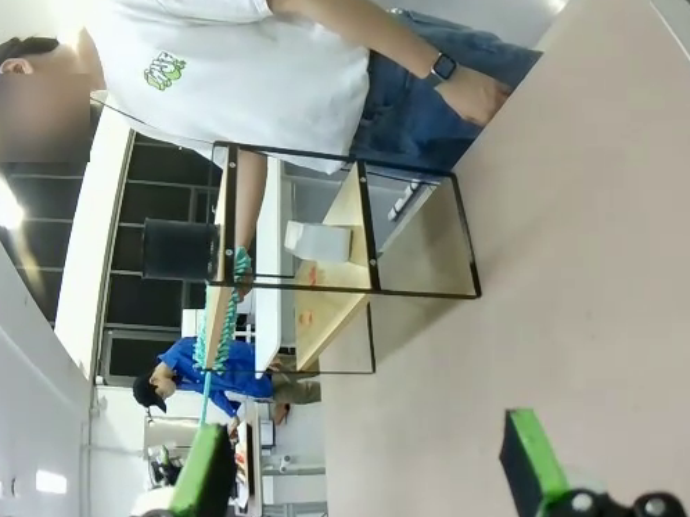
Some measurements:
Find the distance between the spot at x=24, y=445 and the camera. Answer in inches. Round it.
121 inches
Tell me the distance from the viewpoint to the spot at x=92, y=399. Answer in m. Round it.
5.13 meters
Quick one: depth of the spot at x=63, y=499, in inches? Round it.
153 inches
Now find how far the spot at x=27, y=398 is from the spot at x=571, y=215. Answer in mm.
4029 millimeters
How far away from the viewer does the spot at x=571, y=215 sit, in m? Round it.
0.49 meters
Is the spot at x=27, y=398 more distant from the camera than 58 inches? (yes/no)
Yes
